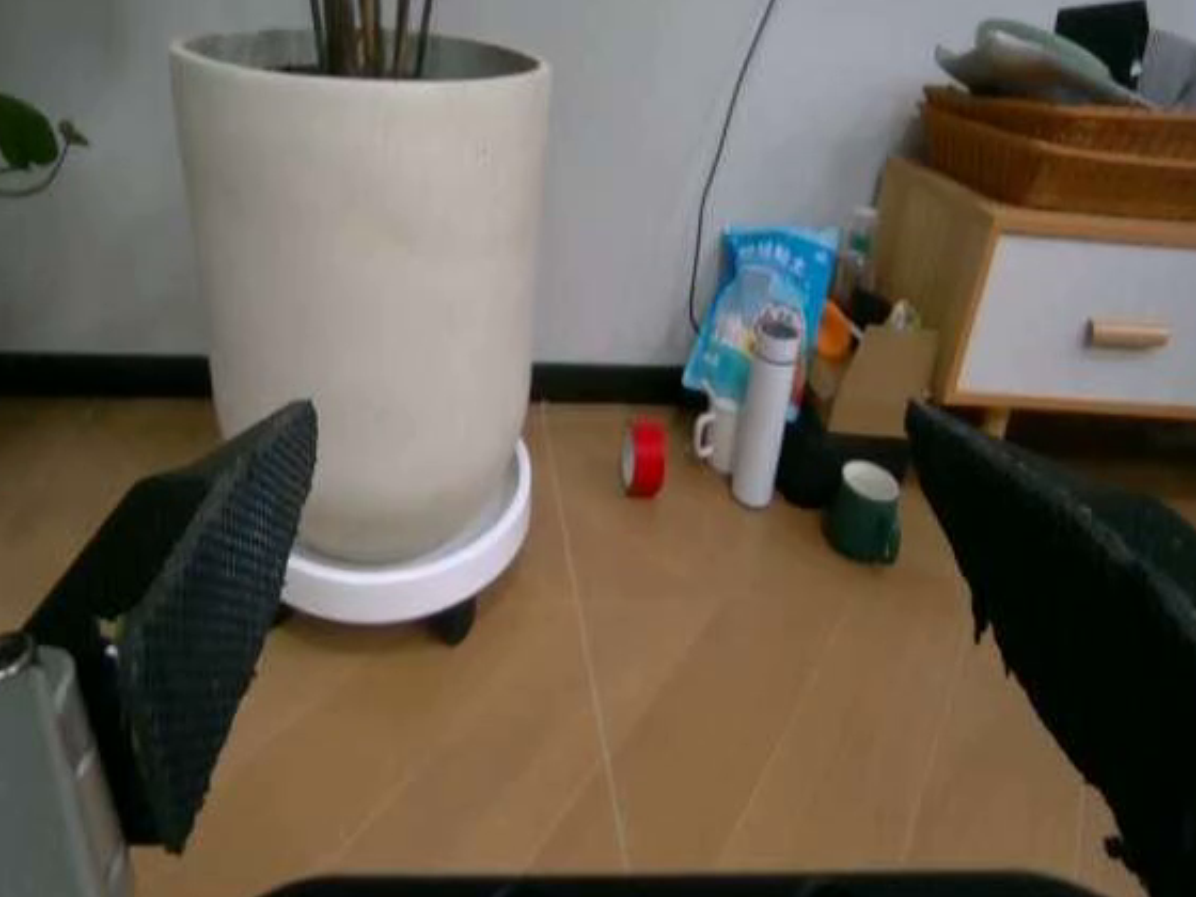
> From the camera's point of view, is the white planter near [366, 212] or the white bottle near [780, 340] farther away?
The white bottle.
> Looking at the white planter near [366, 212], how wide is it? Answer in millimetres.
~350 mm.
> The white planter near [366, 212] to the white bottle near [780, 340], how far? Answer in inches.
~26.1 in.
